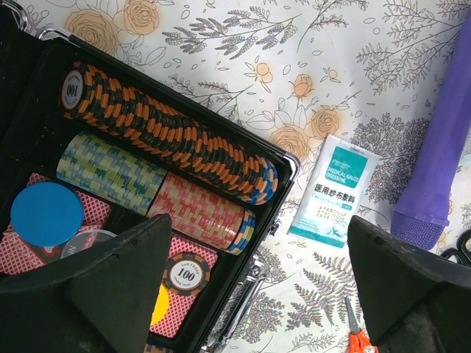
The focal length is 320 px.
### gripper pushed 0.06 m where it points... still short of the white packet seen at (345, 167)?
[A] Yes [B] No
[A] Yes

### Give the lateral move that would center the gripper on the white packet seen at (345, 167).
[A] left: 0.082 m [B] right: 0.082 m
[B] right: 0.082 m

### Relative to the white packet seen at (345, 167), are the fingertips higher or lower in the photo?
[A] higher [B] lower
[B] lower

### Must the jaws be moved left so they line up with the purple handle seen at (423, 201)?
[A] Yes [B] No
[B] No

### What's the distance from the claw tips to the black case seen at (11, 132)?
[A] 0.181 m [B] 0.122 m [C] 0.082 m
[A] 0.181 m

